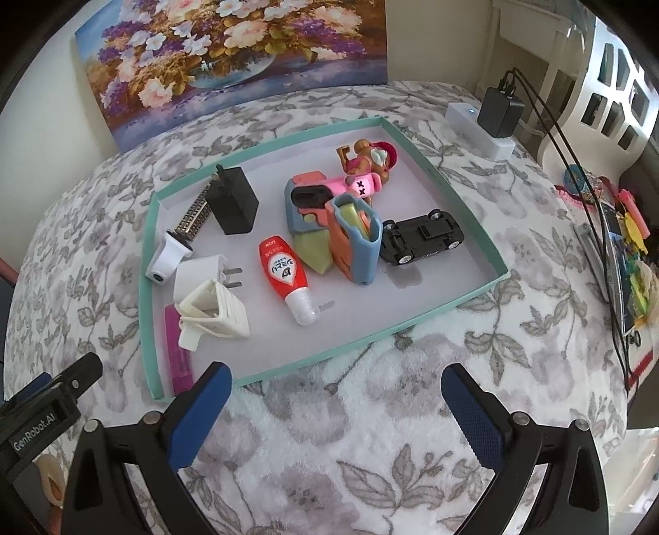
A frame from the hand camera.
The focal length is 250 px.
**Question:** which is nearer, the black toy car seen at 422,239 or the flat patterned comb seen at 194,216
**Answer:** black toy car

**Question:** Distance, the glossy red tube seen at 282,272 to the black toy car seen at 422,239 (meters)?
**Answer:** 0.110

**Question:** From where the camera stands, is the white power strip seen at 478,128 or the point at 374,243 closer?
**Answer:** point at 374,243

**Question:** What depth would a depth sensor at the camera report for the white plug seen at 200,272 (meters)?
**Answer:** 0.182

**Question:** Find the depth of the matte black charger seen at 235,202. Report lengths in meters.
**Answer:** 0.193

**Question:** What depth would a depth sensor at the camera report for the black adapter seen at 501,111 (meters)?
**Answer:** 0.206

